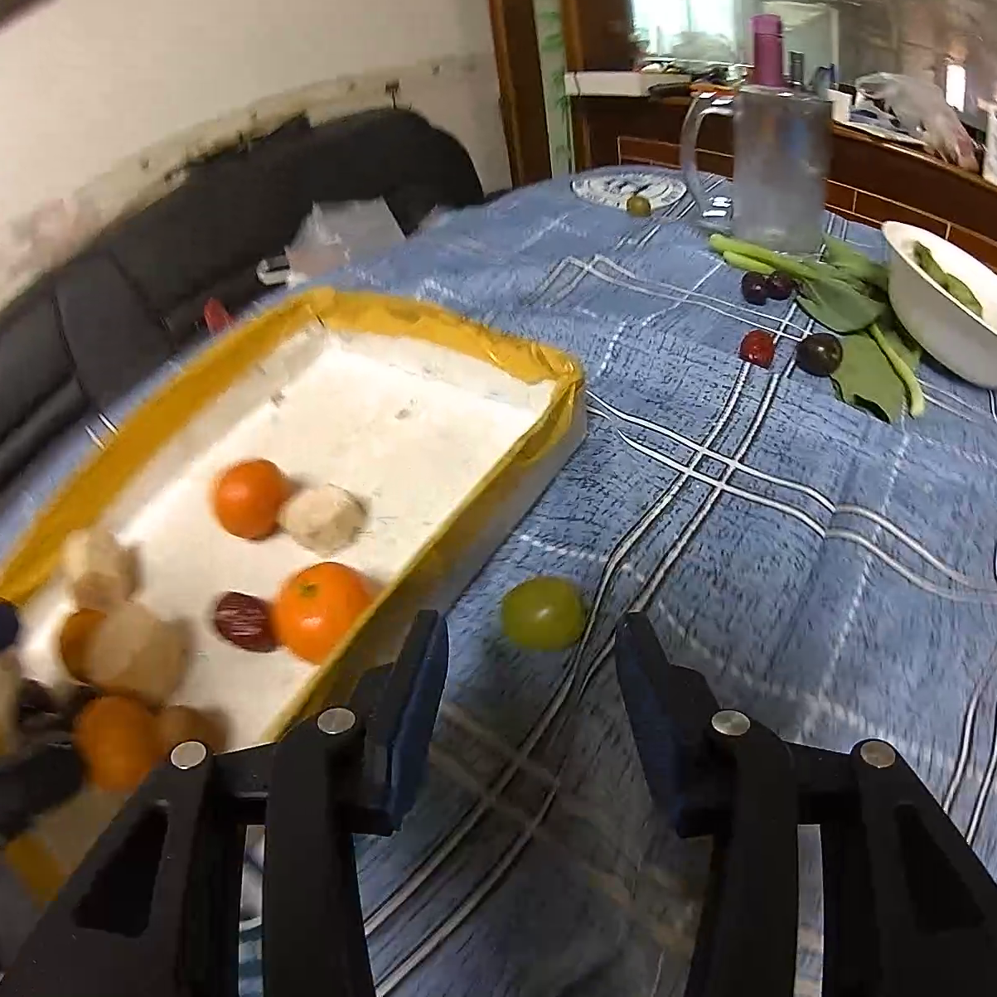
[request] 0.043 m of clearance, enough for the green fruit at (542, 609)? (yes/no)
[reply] yes
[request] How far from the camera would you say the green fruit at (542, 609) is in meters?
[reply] Depth: 0.15 m.
